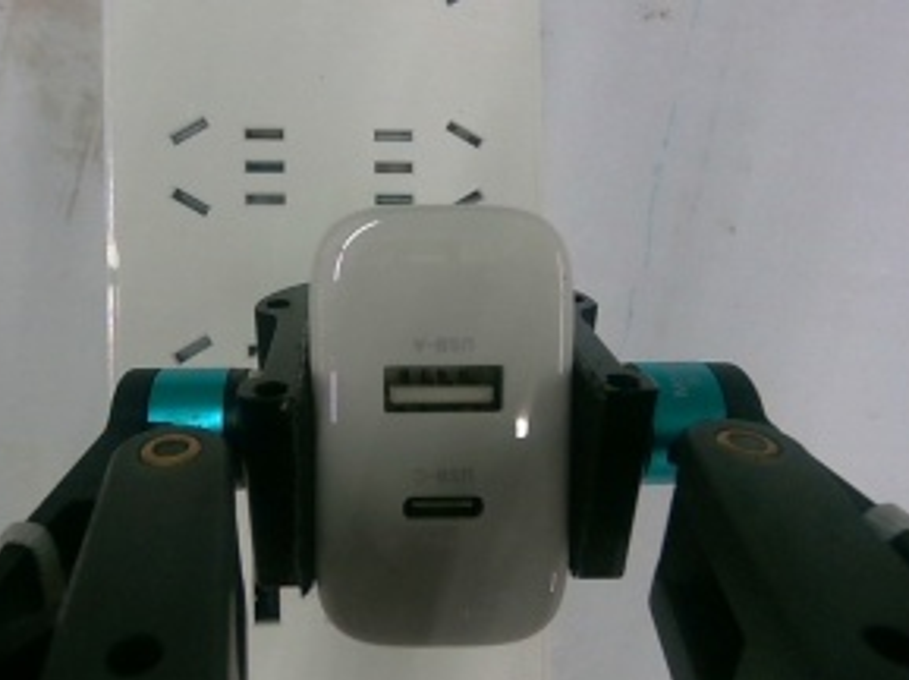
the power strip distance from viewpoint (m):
0.13
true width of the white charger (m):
0.03
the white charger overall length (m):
0.06
